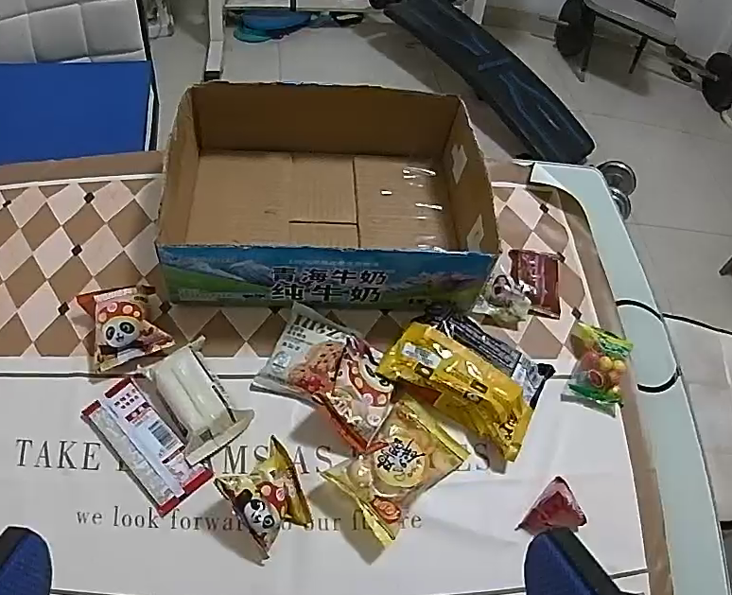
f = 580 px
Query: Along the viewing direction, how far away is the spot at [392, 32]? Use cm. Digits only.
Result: 248.8
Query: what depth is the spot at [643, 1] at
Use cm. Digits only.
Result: 224.9
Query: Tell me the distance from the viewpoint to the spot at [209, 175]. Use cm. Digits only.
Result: 74.7
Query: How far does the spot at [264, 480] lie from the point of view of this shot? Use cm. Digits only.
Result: 53.4
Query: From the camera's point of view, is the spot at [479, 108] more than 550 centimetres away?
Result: No.
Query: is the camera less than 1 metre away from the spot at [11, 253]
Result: Yes.
